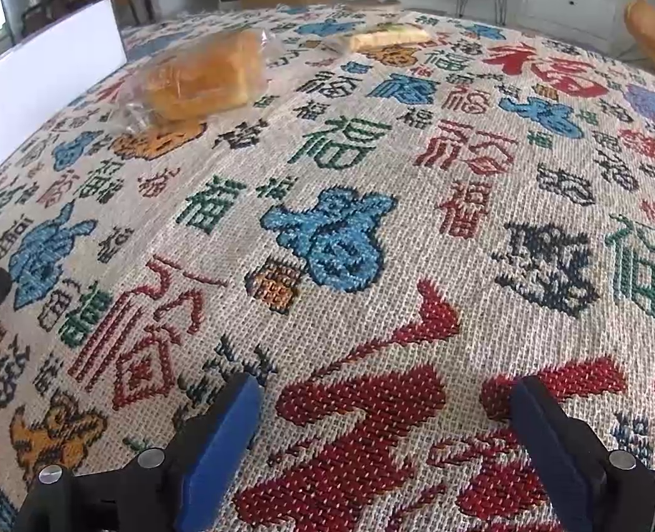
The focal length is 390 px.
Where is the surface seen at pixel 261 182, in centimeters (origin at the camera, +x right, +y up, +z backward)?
(-3.5, 4.3, -19.4)

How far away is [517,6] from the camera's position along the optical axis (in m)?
1.85

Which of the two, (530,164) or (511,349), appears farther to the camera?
(530,164)

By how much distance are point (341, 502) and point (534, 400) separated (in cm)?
6.2

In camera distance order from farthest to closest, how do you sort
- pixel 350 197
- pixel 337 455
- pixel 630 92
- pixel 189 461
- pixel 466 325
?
pixel 630 92
pixel 350 197
pixel 466 325
pixel 337 455
pixel 189 461

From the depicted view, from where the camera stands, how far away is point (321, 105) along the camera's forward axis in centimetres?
24.6

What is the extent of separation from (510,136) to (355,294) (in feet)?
0.47

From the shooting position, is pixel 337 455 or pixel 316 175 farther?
pixel 316 175

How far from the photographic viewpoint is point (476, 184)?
0.17 m

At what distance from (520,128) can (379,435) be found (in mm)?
198

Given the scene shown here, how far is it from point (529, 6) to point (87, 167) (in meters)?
2.64

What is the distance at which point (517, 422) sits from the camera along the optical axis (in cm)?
9.5

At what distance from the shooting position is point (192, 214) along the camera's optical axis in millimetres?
184

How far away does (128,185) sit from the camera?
8.38 inches

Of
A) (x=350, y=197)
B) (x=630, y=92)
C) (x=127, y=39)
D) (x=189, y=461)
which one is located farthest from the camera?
(x=127, y=39)

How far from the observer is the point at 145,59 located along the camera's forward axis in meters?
0.41

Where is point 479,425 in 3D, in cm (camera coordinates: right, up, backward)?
(4.6, -5.0, -10.5)

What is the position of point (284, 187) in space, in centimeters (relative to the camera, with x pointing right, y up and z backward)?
(-2.2, 3.9, -18.9)

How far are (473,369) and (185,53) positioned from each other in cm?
25.8

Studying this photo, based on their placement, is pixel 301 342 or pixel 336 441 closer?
pixel 336 441

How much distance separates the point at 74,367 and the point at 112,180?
0.442 ft

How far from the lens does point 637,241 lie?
0.14m

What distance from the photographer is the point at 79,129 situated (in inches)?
11.54
